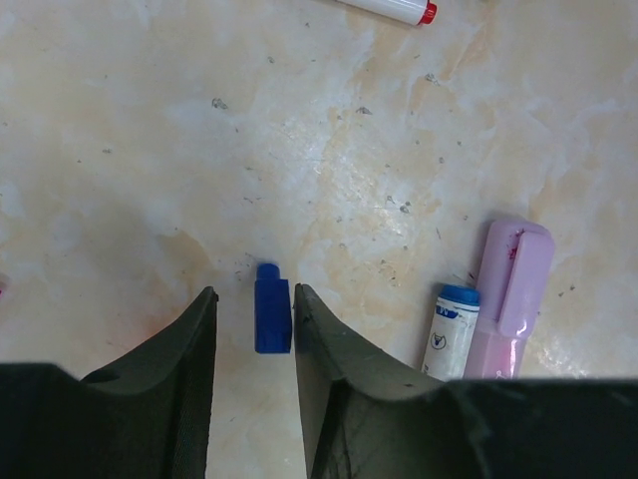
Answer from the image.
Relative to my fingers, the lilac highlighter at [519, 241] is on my right.
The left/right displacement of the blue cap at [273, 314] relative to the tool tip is 6 mm to the right.
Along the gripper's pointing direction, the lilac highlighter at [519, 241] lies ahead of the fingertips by 22 mm.
